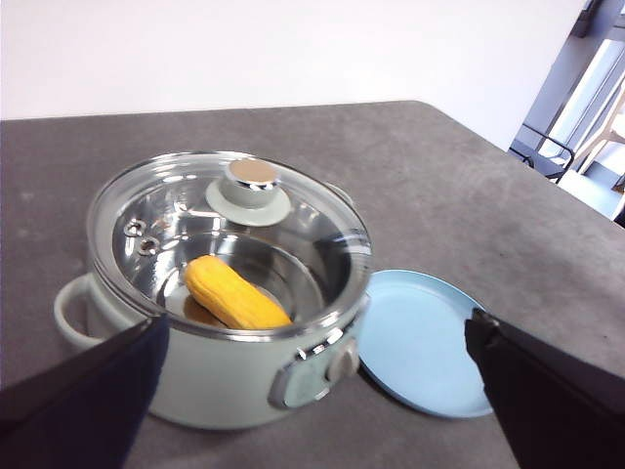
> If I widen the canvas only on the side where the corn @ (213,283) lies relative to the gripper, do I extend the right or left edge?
left
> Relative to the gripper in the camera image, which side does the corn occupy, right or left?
left
